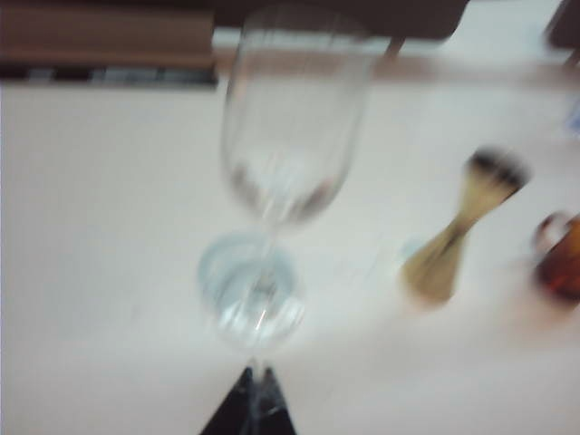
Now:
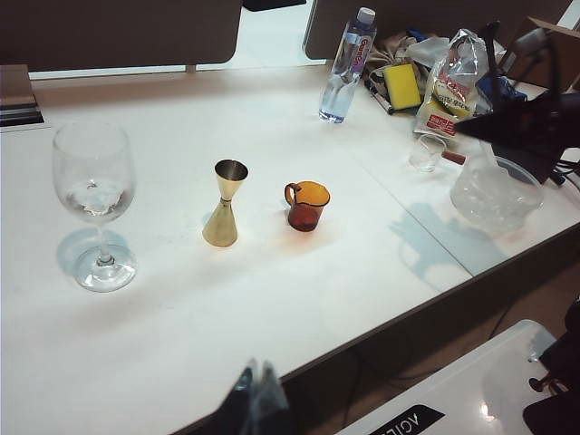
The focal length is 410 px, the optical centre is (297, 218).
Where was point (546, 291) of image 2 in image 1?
out of view
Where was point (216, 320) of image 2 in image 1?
out of view
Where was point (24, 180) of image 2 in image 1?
[178, 158]
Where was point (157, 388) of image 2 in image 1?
out of view
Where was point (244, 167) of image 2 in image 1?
[514, 170]
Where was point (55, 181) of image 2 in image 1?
[222, 138]
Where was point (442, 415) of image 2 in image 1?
out of view
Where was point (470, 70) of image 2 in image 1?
out of view
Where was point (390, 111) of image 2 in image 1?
out of view
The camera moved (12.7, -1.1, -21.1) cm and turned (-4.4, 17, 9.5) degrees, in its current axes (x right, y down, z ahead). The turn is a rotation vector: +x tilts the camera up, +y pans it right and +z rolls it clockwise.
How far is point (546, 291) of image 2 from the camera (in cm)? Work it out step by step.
Match in image 1: out of view, so can't triangulate
Depth ~ 168.8 cm
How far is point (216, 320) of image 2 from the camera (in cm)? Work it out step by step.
Match in image 1: out of view, so can't triangulate
Depth ~ 51.7 cm
